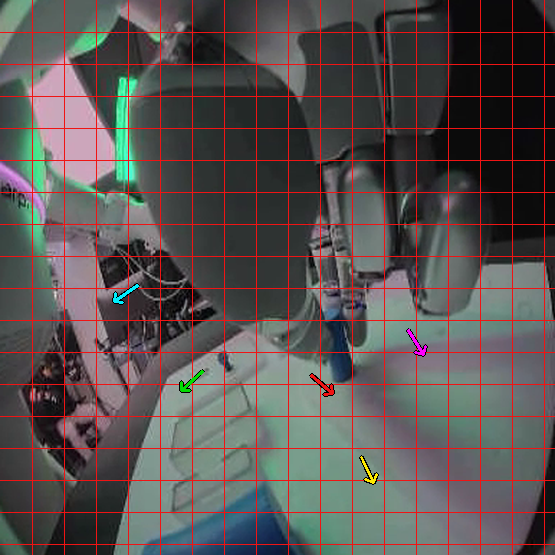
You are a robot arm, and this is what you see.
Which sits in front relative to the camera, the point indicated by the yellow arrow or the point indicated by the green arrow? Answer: the point indicated by the yellow arrow
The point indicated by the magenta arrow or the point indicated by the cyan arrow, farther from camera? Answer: the point indicated by the cyan arrow
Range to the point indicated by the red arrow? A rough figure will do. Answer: 119 mm
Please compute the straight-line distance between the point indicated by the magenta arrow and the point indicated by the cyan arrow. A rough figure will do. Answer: 1719 mm
